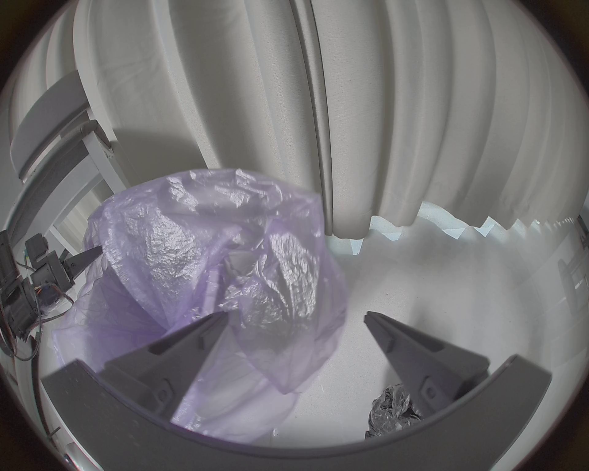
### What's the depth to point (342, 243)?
Its depth is about 39.7 centimetres.

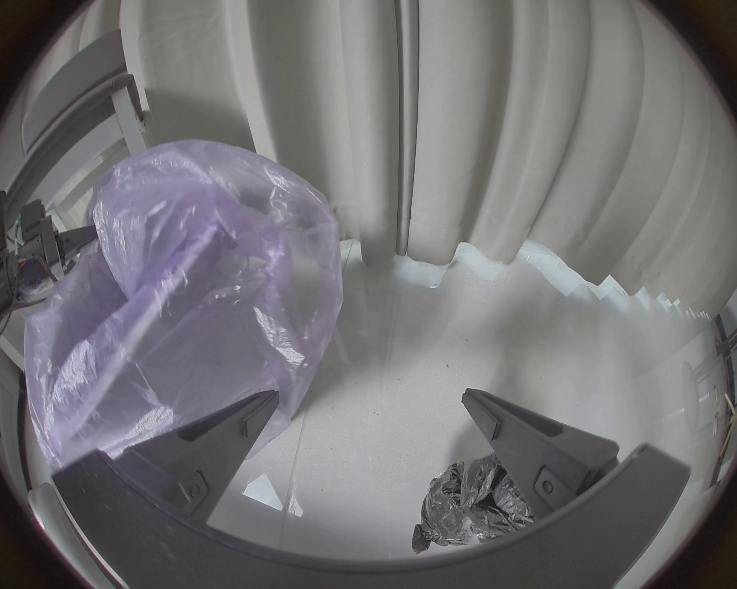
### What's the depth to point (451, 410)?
Its depth is about 22.4 centimetres.

